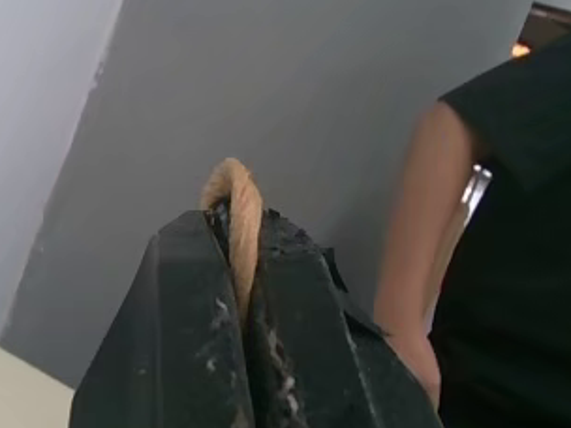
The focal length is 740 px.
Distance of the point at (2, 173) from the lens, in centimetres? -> 99.0 cm
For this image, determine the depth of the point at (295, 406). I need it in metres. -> 0.063 m
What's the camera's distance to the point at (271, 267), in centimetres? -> 7.5 cm
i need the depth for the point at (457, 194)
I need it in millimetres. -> 902 mm
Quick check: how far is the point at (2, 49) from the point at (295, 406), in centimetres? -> 88.8 cm
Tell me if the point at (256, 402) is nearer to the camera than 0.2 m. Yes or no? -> yes
